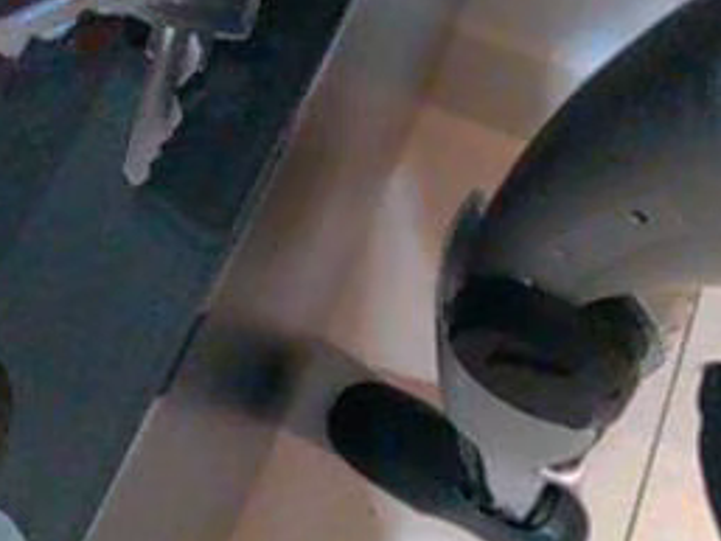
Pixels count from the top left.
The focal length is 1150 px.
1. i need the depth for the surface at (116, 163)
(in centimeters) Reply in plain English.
The surface at (116, 163) lies at roughly 21.4 centimeters from the camera.
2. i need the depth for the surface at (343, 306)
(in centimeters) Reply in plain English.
The surface at (343, 306) lies at roughly 87.1 centimeters from the camera.
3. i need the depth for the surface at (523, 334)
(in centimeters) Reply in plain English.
The surface at (523, 334) lies at roughly 44.0 centimeters from the camera.
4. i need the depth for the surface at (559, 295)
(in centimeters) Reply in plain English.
The surface at (559, 295) lies at roughly 42.8 centimeters from the camera.
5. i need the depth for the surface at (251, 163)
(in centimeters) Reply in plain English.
The surface at (251, 163) lies at roughly 21.7 centimeters from the camera.
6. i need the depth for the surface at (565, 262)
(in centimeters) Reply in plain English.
The surface at (565, 262) lies at roughly 40.5 centimeters from the camera.
